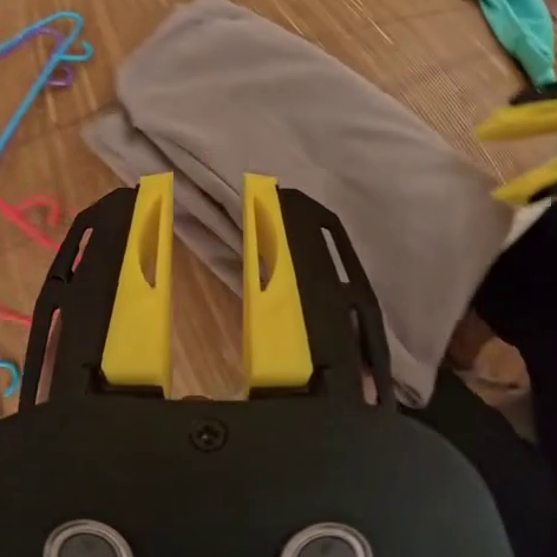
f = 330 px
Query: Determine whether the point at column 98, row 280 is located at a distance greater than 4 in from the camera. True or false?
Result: False.
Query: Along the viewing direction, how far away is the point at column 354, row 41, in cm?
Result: About 30.9 cm.
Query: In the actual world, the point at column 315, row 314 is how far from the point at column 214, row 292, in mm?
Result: About 180 mm.
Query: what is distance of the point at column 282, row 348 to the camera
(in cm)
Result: About 7.5 cm.
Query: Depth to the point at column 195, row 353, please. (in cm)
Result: About 24.6 cm.
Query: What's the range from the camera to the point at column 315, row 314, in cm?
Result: About 8.1 cm.
